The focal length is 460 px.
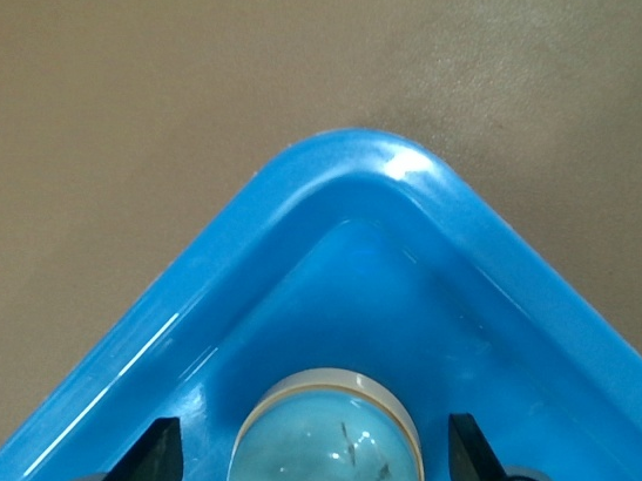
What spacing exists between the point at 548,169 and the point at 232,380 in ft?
0.430

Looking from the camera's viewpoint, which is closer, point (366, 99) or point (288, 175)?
point (288, 175)

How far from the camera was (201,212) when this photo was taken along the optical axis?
165 mm

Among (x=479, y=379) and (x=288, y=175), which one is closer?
(x=288, y=175)

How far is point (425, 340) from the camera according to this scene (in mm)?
152

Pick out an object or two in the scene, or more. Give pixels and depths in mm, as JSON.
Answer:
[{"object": "bell", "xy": [325, 445], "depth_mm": 126}]

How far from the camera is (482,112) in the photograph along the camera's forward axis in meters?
0.153

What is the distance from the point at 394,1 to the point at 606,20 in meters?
0.070

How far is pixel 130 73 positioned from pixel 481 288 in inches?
5.59

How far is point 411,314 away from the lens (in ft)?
0.501

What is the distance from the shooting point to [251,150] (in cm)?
16.2

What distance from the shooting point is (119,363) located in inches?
5.11

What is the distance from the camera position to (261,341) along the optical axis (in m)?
0.159

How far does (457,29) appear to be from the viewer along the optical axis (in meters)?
0.154

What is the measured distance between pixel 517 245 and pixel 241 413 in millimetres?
109

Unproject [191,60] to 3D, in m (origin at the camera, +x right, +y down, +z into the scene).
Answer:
(-0.045, -0.064, 0.165)

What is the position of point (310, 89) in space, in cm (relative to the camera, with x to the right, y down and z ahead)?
(-0.3, -5.2, 16.0)
